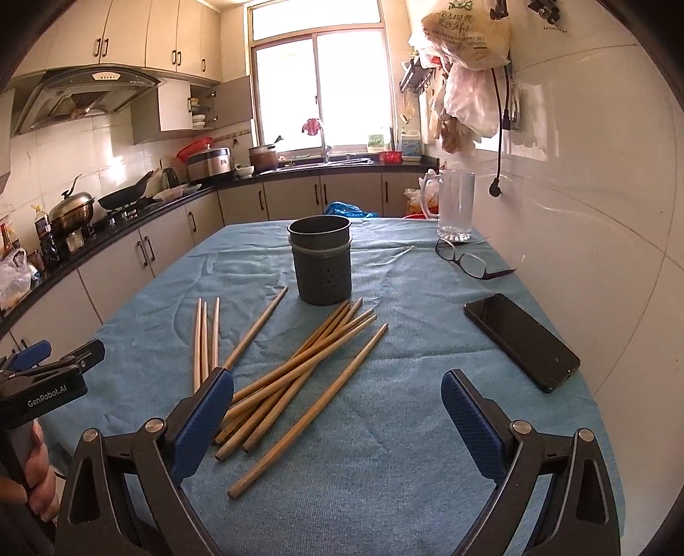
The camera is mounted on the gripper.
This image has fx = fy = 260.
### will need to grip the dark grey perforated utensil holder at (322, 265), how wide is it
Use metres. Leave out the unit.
0.072

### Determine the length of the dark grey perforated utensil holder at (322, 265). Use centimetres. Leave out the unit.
12.6

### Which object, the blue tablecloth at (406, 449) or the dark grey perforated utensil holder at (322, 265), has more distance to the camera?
dark grey perforated utensil holder

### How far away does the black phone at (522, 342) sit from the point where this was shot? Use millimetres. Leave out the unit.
238

